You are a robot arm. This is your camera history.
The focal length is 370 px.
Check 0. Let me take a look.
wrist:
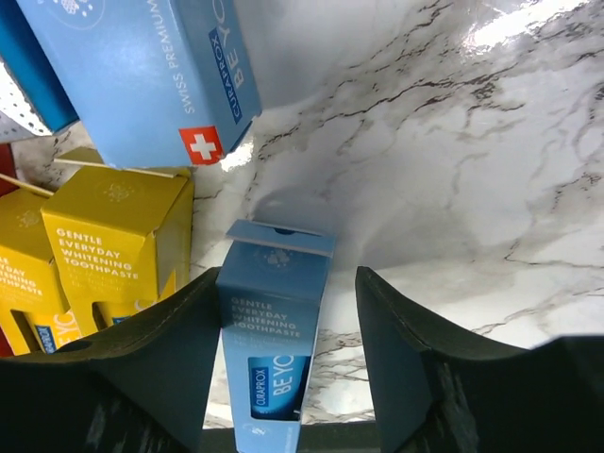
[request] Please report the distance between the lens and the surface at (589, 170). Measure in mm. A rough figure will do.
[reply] About 112 mm.
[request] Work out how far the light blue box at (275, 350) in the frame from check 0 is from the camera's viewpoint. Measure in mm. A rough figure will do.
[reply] About 144 mm.
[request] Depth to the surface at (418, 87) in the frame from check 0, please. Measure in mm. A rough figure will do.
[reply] About 105 mm.
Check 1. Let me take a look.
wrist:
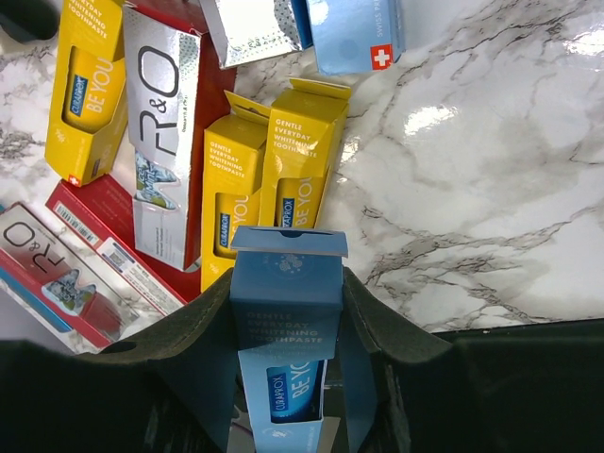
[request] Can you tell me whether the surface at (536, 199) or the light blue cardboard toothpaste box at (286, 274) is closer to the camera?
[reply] The light blue cardboard toothpaste box at (286, 274).
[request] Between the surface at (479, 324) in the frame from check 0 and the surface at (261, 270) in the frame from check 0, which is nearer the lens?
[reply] The surface at (261, 270) in the frame from check 0.
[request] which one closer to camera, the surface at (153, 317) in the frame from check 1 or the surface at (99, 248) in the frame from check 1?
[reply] The surface at (99, 248) in the frame from check 1.
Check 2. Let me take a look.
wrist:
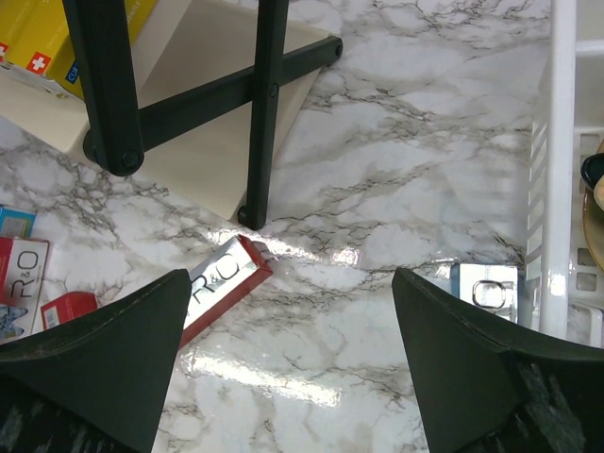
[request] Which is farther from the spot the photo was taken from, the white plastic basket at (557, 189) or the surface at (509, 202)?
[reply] The surface at (509, 202).
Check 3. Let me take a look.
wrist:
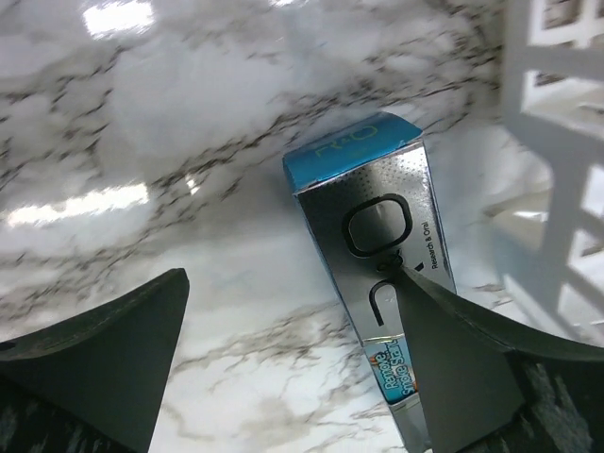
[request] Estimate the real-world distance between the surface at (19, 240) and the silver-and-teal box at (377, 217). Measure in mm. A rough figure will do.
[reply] About 148 mm.
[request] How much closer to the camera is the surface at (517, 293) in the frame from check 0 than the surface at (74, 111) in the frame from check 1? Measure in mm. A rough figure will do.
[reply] 104 mm.
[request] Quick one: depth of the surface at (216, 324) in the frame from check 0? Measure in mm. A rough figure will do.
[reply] About 132 mm.
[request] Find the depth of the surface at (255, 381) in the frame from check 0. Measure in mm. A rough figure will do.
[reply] About 162 mm.
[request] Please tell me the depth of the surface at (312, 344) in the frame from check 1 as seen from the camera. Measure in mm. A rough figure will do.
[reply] About 131 mm.
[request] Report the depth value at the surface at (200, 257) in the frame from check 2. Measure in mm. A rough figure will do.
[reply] About 443 mm.
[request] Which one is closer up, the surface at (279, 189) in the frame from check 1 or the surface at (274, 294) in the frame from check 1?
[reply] The surface at (274, 294) in the frame from check 1.
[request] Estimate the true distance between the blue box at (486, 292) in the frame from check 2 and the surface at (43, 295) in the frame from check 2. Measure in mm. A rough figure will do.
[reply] About 546 mm.
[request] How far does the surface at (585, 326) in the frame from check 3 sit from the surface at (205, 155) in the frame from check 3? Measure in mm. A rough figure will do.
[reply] About 153 mm.
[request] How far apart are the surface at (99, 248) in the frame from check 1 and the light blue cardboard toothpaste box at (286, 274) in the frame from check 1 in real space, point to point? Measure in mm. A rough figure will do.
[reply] About 270 mm.
